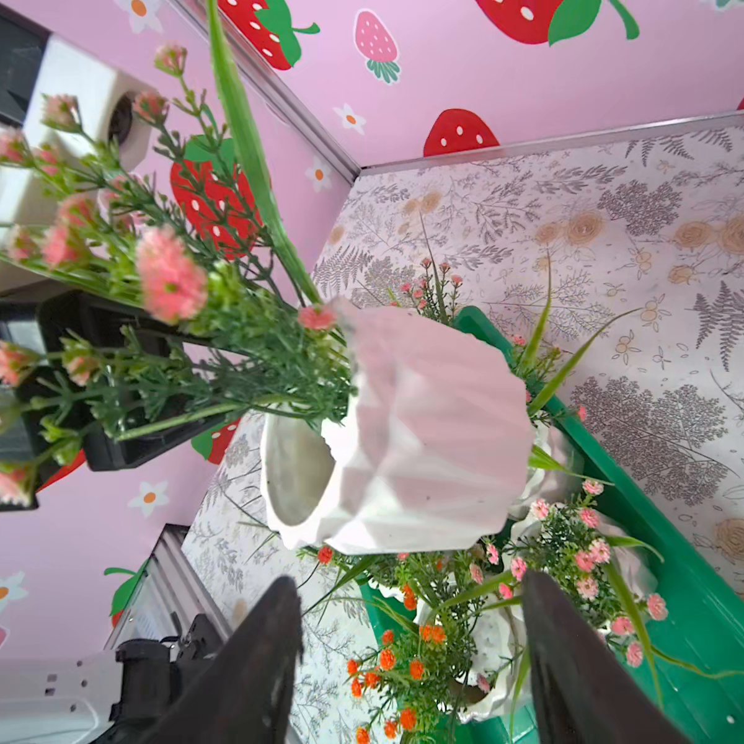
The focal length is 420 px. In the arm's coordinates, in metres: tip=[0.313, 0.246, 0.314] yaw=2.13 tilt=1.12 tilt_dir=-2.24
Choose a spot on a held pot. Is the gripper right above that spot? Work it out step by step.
Held pot: pixel (426, 438)
Spot straight below the gripper: (644, 628)
Offset right in the image ~ -0.005 m
Offset up in the image ~ 0.043 m
Image right, in the arm's axes = (cos(yaw), sin(yaw)) = (cos(2.13), sin(2.13)) = (-0.531, 0.848)
Image up, in the arm's axes = (-sin(yaw), cos(yaw)) = (-0.848, -0.531)
Move = offset right * image right + offset up * image up = -0.005 * (-0.531, 0.848) + 0.043 * (-0.848, -0.531) = (-0.034, -0.027) m
Goal = tip + move = (0.313, 0.246) + (-0.034, -0.027) = (0.279, 0.219) m
Distance to move = sqrt((-0.034)**2 + (-0.027)**2) = 0.043 m
Lined up (within 0.02 m)? 0.043 >= 0.02, so no
